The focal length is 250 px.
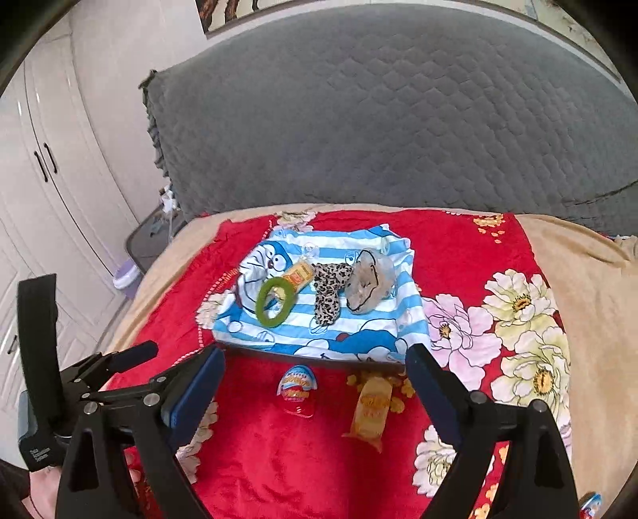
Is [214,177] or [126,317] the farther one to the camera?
[214,177]

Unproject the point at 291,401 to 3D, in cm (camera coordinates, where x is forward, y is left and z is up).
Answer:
(29.3, 3.4, -16.1)

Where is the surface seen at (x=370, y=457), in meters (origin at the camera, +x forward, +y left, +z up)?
(0.237, -0.066, -0.219)

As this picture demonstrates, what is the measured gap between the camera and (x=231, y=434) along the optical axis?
29.4 cm

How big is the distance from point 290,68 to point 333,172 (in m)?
0.322

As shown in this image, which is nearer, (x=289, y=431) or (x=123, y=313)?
(x=289, y=431)

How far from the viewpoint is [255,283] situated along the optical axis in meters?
0.459

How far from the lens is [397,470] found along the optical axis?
216mm

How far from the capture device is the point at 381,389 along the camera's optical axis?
0.910ft

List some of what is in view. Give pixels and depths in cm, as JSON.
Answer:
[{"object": "grey quilted cushion", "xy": [398, 119], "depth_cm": 48.6}, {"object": "foil-wrapped chocolate egg", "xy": [297, 385], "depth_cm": 30.1}]

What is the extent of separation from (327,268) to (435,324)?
0.669 feet

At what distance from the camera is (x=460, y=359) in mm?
285

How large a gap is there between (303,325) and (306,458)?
21.3 centimetres

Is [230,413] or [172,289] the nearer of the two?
[230,413]

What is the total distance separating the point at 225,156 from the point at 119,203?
45.10 inches

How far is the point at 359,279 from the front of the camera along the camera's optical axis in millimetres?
400

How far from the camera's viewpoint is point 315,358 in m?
0.323

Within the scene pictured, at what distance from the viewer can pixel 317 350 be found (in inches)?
13.22
